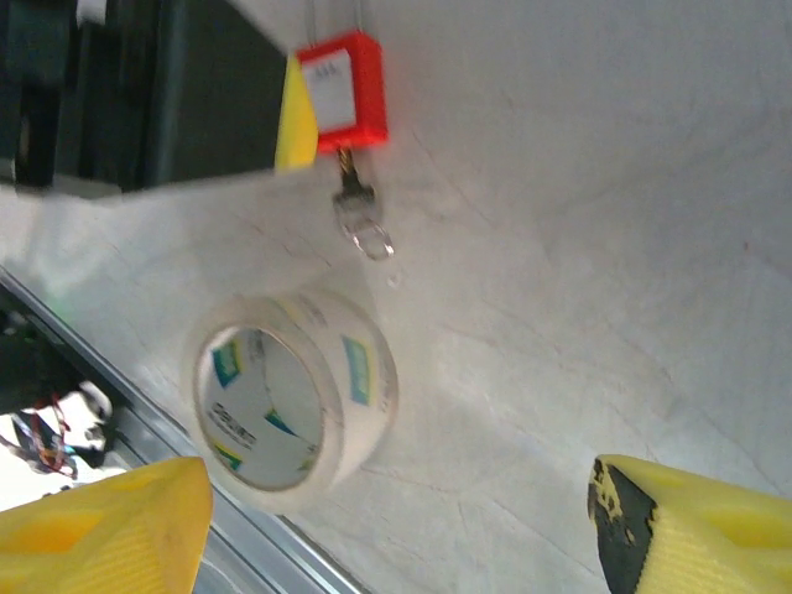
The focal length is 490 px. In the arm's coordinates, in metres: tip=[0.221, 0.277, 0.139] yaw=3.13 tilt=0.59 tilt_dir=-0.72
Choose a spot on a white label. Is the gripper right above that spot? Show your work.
White label: at (328, 74)
Going straight down, the gripper lands at: (534, 357)
Error right in the picture ≈ -0.086 m
Error up in the picture ≈ 0.125 m
Picture right, in the arm's axes = (cos(yaw), sin(yaw)) = (cos(3.13), sin(3.13)) = (-1.000, 0.012)
Picture up, in the arm's axes = (-sin(yaw), cos(yaw)) = (-0.012, -1.000)
Move = error right × picture right + error up × picture up = -0.086 × (-1.000, 0.012) + 0.125 × (-0.012, -1.000) = (0.084, -0.126) m
New position = tip + move = (0.221, 0.277) + (0.084, -0.126) = (0.305, 0.151) m
Length of the move = √(0.084² + (-0.126)²) = 0.151 m
Lined up (within 0.02 m)? 0.151 ≥ 0.02, so no
